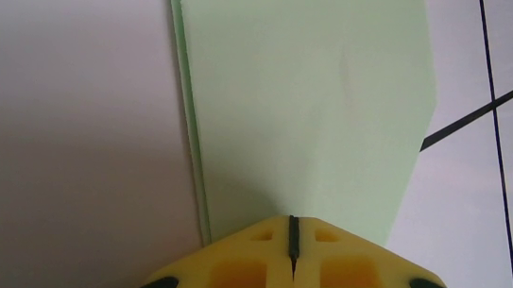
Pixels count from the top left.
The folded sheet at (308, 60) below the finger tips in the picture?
No
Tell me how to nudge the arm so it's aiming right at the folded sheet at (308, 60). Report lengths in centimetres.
Right 0.4 cm, up 3.6 cm
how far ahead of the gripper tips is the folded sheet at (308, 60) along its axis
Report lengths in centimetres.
Approximately 2.9 cm
